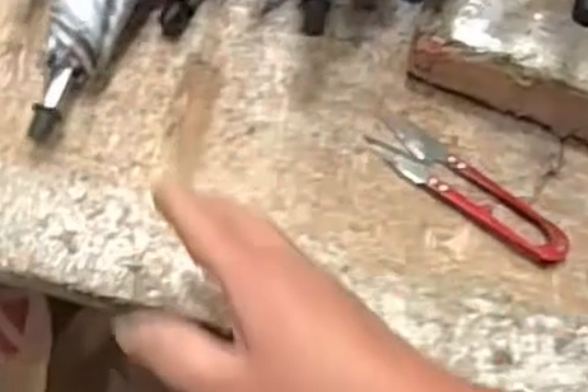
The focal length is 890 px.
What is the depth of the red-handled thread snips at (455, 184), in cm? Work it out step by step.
Edges: (376, 133), (567, 257)
Actual size ≈ 11.9 cm
Size in the image = √((567 - 376)² + (257 - 133)²) = 228 px
Depth = focal length · actual size / size in the image = 890 · 11.9 / 228 = 46.5 cm
